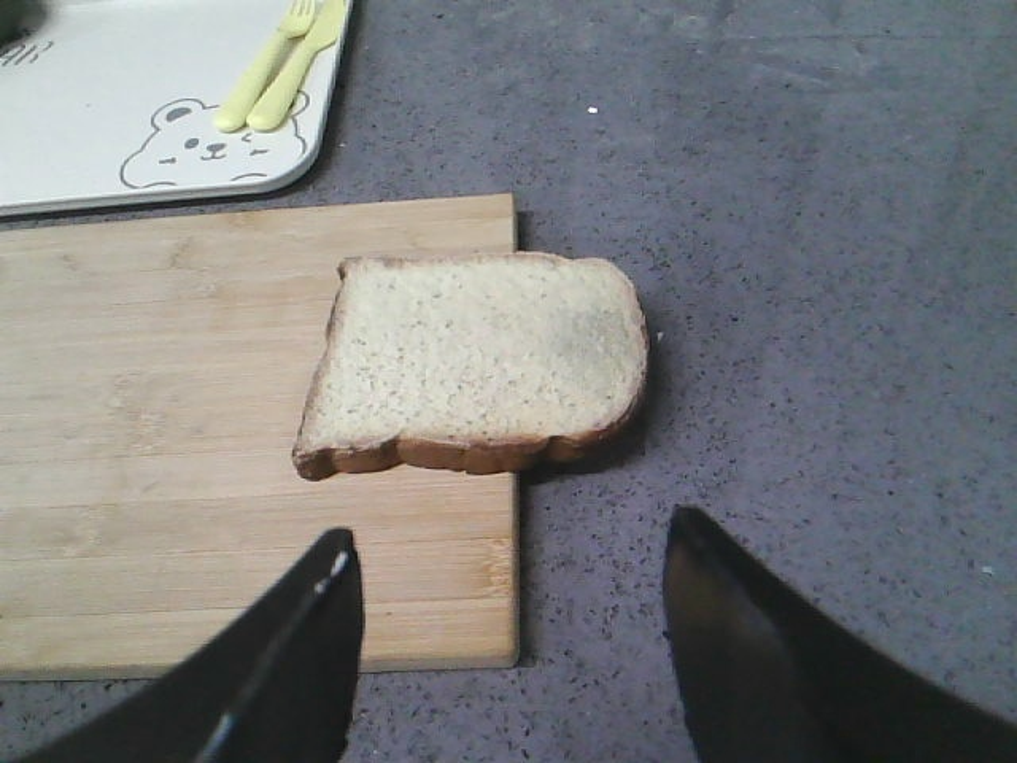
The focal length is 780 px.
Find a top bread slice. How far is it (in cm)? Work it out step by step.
Location: (482, 364)
Edge pixels: (316, 369), (645, 357)
Apparent size = √((645 − 316)² + (369 − 357)²) = 329 px
True size ≈ 13.6 cm
Distance = focal length × true size / apparent size = 780 × 13.6 / 329 = 32.2 cm
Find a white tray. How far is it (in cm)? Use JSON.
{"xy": [115, 86], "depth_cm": 54.6}
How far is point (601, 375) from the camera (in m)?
0.31
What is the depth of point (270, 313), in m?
0.38
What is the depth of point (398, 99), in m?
0.51
